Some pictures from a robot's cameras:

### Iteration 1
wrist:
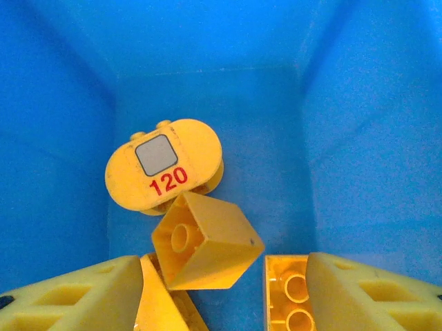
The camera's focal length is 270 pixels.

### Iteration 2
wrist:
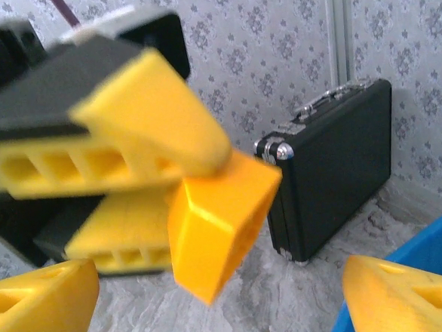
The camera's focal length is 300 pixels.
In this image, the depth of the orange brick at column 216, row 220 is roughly 3 inches.
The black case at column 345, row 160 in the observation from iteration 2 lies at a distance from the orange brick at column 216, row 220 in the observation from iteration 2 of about 17 inches.
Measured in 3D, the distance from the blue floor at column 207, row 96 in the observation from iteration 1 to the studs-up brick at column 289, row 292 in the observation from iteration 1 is 5 inches.
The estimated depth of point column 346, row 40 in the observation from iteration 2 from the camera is 24 inches.
